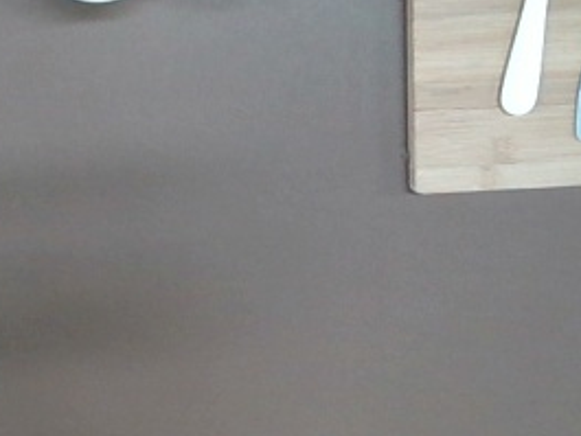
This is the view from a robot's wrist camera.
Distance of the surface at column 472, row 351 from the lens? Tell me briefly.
I'd estimate 61.1 cm.
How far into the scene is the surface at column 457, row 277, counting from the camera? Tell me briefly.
Approximately 60.0 cm.
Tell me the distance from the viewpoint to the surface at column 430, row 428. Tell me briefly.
It's about 61.8 cm away.
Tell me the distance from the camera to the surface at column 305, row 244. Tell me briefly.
I'd say 58.5 cm.
